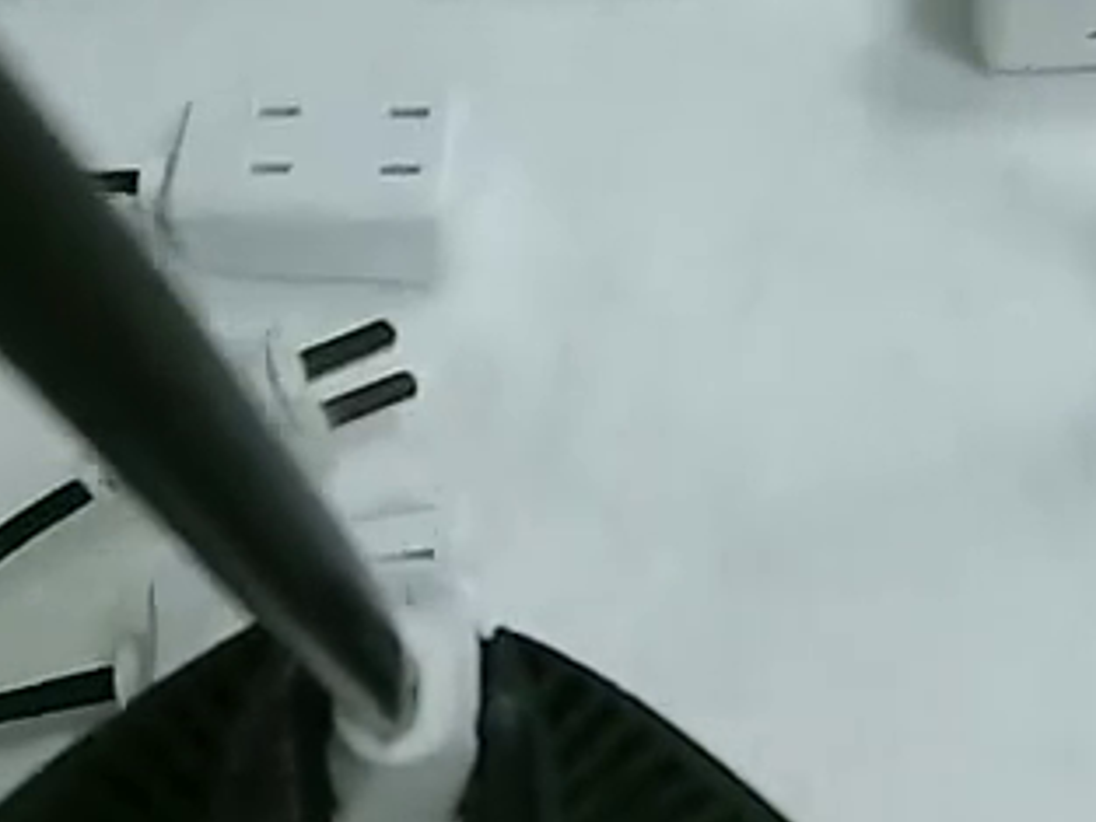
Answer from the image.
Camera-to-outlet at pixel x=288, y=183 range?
25.4cm or so.

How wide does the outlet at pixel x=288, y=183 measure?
Probably around 3.0cm.

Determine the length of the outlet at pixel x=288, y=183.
around 4.6cm

